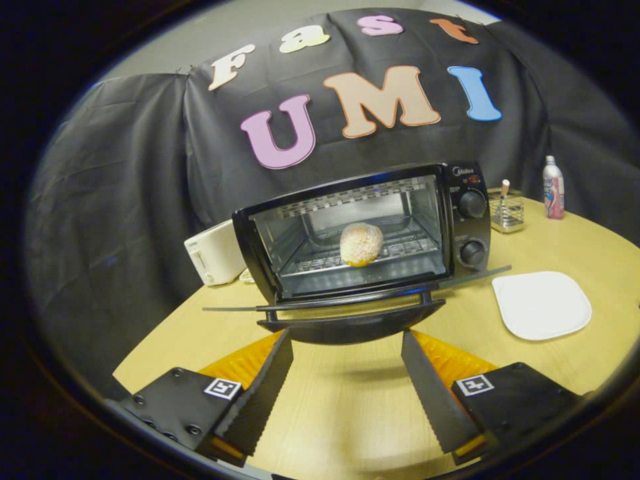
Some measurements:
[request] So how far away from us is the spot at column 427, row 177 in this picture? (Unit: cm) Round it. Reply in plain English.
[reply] Seen from the camera, the spot at column 427, row 177 lies at a depth of 23 cm.
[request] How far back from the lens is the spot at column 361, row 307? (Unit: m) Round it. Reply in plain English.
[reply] Relative to the camera, the spot at column 361, row 307 sits at a depth of 0.30 m.
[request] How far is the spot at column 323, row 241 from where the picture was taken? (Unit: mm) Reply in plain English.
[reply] The spot at column 323, row 241 is at a depth of 509 mm.
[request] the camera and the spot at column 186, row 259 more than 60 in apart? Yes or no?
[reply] no
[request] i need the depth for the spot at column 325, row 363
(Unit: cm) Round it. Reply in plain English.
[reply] The distance from the camera to the spot at column 325, row 363 is 21 cm.
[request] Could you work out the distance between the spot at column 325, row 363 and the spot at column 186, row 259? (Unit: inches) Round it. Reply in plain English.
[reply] The distance from the spot at column 325, row 363 to the spot at column 186, row 259 is 33 in.
